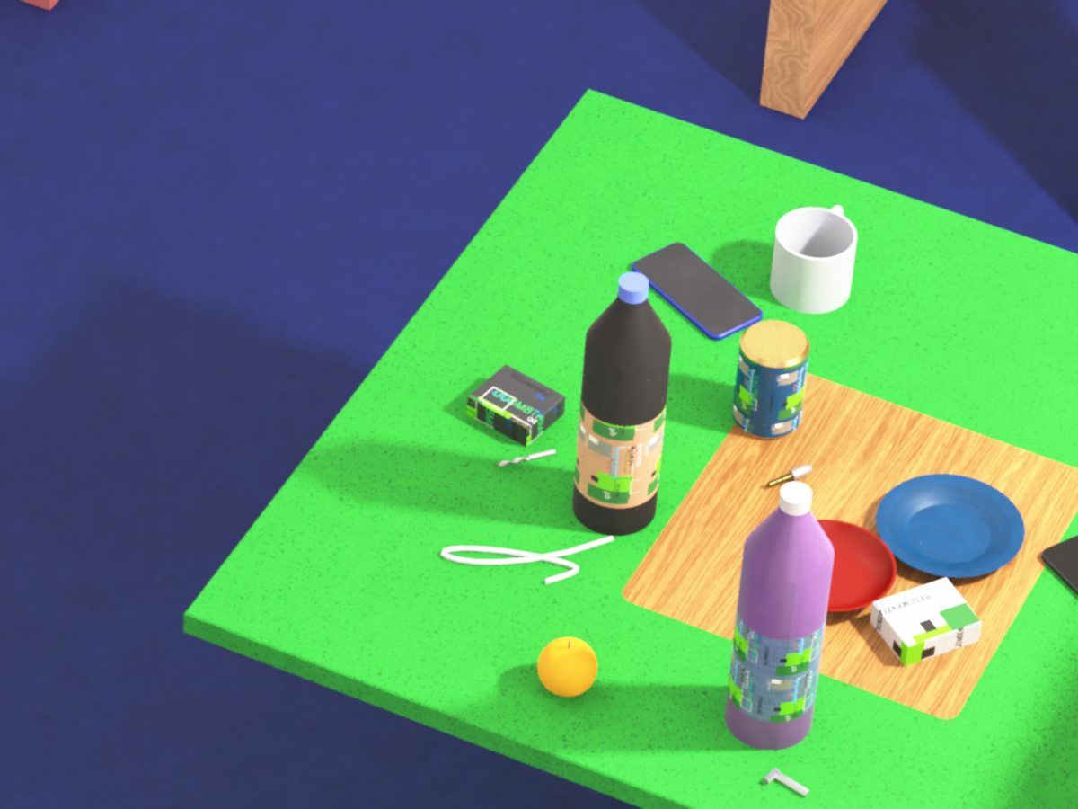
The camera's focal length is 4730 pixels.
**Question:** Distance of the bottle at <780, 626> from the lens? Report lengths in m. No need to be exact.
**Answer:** 4.6 meters

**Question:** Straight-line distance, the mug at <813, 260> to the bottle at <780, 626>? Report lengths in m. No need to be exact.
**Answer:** 0.7 meters

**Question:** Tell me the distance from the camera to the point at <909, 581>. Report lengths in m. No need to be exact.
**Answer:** 4.9 meters

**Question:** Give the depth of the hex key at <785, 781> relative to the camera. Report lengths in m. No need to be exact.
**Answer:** 4.7 meters

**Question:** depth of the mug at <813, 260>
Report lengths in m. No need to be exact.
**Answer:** 5.1 meters

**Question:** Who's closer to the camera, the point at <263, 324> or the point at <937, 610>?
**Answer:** the point at <937, 610>

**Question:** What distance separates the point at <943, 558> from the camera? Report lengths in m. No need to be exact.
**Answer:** 4.9 meters

